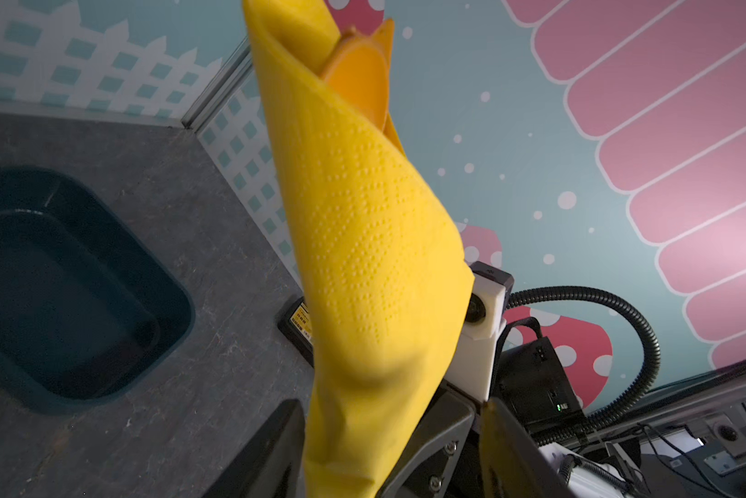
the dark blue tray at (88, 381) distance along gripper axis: 179mm
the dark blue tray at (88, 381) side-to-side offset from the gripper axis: left 329mm
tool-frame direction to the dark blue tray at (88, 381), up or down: down
